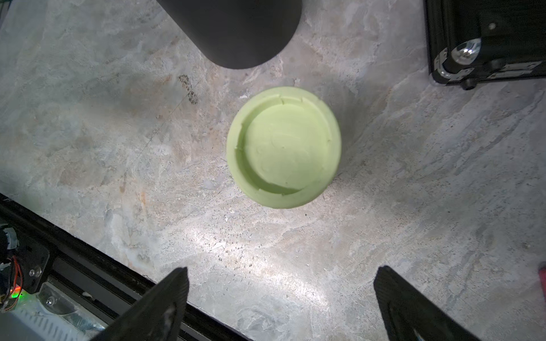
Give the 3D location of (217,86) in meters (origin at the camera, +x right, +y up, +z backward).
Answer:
(-0.095, 0.120, -0.301)

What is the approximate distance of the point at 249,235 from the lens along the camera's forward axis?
26.8 centimetres

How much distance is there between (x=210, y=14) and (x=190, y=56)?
0.422 ft

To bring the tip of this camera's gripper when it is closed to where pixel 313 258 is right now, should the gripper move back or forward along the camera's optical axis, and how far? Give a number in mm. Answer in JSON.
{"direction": "forward", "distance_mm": 156}

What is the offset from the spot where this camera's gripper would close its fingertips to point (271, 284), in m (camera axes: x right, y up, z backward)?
(-0.010, -0.095, -0.162)

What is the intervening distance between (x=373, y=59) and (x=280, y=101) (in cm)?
20.7

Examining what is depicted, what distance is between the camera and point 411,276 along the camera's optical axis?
230mm

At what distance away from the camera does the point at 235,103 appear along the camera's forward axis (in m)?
0.29

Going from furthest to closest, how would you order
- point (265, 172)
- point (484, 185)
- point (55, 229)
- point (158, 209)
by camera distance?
point (55, 229)
point (158, 209)
point (484, 185)
point (265, 172)

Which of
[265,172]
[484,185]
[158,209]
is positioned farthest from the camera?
[158,209]

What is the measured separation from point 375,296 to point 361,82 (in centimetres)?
26.0

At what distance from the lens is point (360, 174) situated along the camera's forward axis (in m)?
0.25

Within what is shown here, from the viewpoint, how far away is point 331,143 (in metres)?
0.13

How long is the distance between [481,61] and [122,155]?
0.49 m

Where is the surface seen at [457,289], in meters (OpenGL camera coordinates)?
(0.208, -0.131, -0.221)

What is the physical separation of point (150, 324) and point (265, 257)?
19.9 cm

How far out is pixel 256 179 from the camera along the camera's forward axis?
0.14 metres

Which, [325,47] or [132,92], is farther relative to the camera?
[132,92]

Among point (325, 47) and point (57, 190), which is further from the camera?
point (57, 190)

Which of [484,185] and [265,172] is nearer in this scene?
[265,172]

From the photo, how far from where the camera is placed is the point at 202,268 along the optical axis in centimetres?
27.4

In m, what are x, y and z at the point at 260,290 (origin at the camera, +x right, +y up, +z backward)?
(-0.023, -0.154, -0.259)

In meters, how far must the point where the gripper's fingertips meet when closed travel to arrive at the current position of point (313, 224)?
0.17

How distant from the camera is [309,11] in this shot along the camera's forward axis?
29.0 centimetres

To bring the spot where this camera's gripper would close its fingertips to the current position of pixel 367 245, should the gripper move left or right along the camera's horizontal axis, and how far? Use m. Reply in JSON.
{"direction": "right", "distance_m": 0.112}

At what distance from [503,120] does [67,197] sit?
64.3 centimetres

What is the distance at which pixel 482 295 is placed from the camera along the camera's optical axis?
21.7 cm
